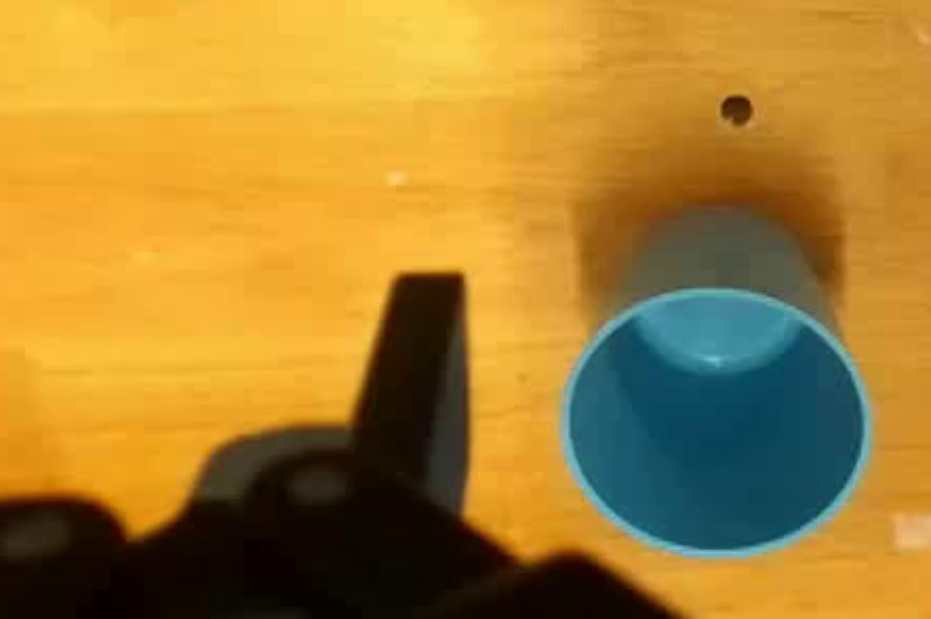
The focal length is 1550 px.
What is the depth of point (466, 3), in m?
0.450
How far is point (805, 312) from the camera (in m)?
0.402
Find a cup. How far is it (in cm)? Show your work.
Location: (712, 405)
Edge pixels: (653, 543), (804, 252)
Size in pixels = √((804 − 653)² + (543 − 252)²) = 328 px
True size ≈ 9.1 cm
Depth = focal length × true size / size in pixels = 1550 × 9.1 / 328 = 43.0 cm
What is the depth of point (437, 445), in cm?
12.9
